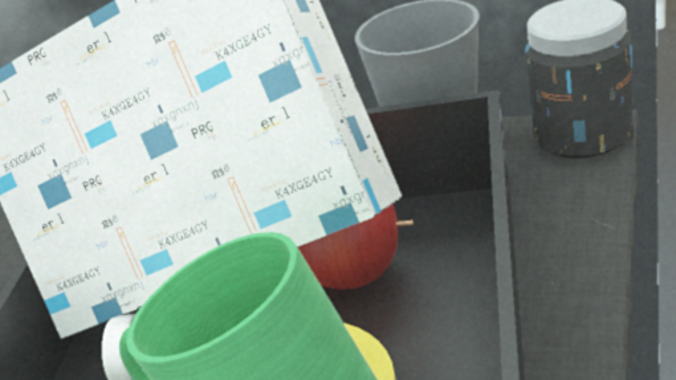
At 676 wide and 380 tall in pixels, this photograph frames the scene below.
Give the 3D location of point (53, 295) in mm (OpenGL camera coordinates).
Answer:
(-174, -65, -538)

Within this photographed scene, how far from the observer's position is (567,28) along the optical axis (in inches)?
24.21

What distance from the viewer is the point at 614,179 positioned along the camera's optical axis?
628 mm

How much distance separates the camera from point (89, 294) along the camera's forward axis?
529 mm

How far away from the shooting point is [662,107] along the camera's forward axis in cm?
213.9

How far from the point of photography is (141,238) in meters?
0.51

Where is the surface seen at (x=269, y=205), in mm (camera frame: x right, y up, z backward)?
(-37, -9, -482)

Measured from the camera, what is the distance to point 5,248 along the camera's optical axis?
2.360 ft

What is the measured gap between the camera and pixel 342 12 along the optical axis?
102.0 cm

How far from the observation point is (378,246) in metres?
0.55

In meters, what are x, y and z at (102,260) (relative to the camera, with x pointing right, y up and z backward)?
(-0.139, -0.041, -0.522)

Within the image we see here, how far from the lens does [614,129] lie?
2.102 ft
